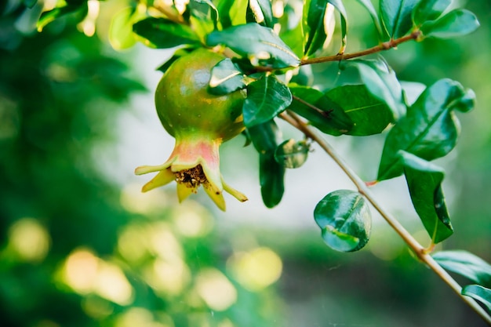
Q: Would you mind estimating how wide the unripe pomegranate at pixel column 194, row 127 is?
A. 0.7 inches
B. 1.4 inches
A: B. 1.4 inches
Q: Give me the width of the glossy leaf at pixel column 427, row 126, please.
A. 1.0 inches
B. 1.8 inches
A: A. 1.0 inches
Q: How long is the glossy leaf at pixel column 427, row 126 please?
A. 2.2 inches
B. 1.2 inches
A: A. 2.2 inches
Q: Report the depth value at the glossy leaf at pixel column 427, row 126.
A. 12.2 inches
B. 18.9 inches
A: A. 12.2 inches
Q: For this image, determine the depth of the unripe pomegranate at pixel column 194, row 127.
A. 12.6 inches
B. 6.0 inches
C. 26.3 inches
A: A. 12.6 inches
